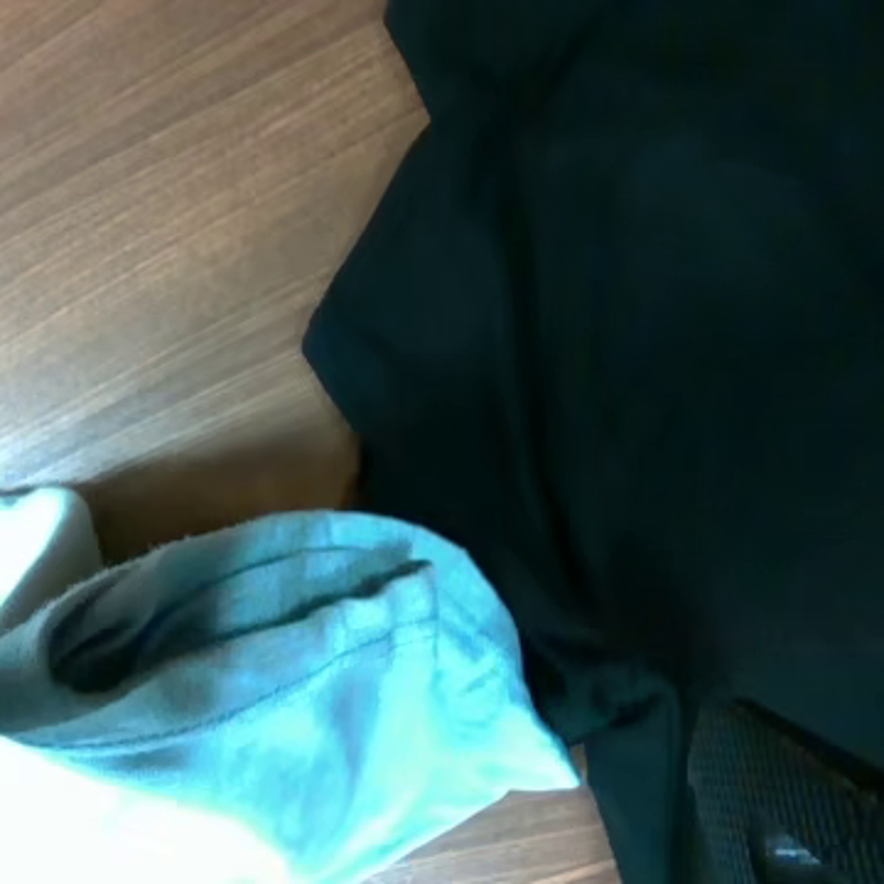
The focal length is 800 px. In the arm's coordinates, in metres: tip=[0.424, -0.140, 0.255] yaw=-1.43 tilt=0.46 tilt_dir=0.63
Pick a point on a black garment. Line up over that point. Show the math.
Black garment: pixel (713, 335)
Where the gripper would land: (464, 509)
Error right in the image ≈ 0.099 m
Error up in the image ≈ 0.073 m
Image right, in the arm's axes = (cos(yaw), sin(yaw)) = (cos(-1.43), sin(-1.43)) = (0.140, -0.990)
Image up, in the arm's axes = (-sin(yaw), cos(yaw)) = (0.990, 0.140)
Move = error right × image right + error up × image up = 0.099 × (0.140, -0.990) + 0.073 × (0.990, 0.140) = (0.086, -0.088) m
Target = tip + move = (0.424, -0.140) + (0.086, -0.088) = (0.510, -0.228) m
Length of the move = √(0.086² + (-0.088)²) = 0.123 m
Lined up before the move (within 0.02 m)? 0.123 ≥ 0.02, so no
